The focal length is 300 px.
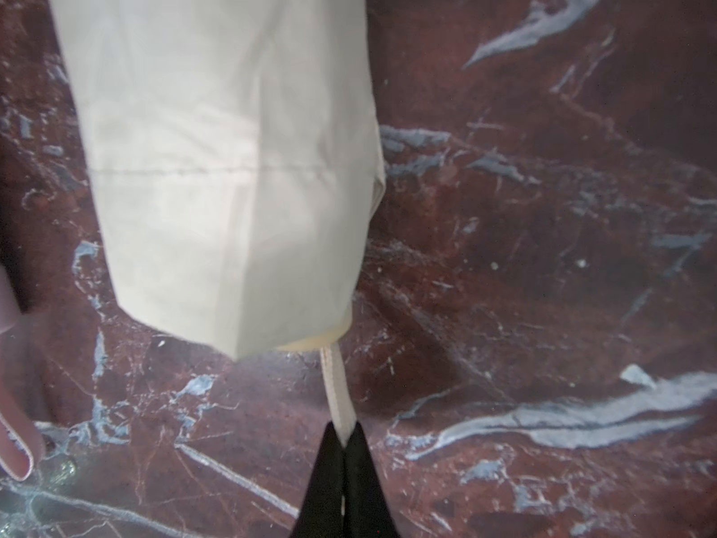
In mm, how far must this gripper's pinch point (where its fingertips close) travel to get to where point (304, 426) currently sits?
28

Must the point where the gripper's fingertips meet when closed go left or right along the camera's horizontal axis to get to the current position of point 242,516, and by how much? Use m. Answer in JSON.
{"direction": "left", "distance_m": 0.048}

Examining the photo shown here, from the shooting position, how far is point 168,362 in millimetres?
117

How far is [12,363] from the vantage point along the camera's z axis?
127mm

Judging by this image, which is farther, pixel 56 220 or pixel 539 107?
pixel 56 220

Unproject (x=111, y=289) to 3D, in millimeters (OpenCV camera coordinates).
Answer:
(-95, 7, 111)

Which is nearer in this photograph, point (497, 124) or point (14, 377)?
point (497, 124)

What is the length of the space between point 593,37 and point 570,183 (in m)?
0.033

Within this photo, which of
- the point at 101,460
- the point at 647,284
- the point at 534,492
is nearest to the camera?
the point at 647,284

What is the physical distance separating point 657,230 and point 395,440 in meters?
0.101

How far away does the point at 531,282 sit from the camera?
95 mm

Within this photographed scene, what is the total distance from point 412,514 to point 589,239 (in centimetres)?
11.3

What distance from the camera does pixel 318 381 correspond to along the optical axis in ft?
0.365

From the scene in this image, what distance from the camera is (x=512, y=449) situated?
0.110 metres

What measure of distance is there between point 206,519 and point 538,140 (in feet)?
0.632

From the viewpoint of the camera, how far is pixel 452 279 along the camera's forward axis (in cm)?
9.7

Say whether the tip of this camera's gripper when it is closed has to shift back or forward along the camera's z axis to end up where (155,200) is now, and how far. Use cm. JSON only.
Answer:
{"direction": "back", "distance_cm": 4.5}

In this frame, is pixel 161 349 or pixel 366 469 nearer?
pixel 366 469

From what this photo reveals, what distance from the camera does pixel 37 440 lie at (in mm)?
128

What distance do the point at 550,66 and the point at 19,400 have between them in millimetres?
239

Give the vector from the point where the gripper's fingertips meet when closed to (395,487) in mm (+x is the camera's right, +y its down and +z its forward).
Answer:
(19, 30, 24)

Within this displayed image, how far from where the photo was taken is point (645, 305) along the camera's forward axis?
0.306 ft

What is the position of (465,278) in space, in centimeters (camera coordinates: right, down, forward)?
(3.3, 0.3, 9.6)

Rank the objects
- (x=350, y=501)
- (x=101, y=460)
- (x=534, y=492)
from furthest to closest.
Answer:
(x=101, y=460)
(x=534, y=492)
(x=350, y=501)

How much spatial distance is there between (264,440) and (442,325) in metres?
0.084

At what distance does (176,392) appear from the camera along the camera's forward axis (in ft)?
0.395

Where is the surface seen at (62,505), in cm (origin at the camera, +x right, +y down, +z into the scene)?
(-15.2, 11.4, 14.8)
